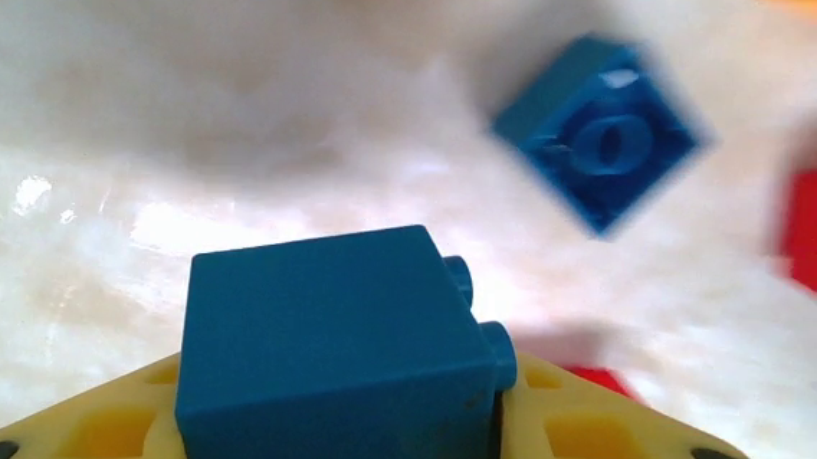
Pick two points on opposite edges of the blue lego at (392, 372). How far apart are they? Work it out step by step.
Actual span ≈ 4.2 cm
Opposite edges: (180, 372), (515, 372)
Apparent span = 515 - 180 = 335 px
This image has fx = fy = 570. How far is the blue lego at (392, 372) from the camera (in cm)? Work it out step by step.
Depth = focal length * actual span / apparent span = 570 * 4.2 / 335 = 7.1 cm
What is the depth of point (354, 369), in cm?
6.7
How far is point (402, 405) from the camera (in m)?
0.07
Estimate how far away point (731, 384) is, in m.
0.18
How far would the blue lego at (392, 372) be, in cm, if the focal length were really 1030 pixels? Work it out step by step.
Depth = focal length * actual span / apparent span = 1030 * 4.2 / 335 = 12.9 cm
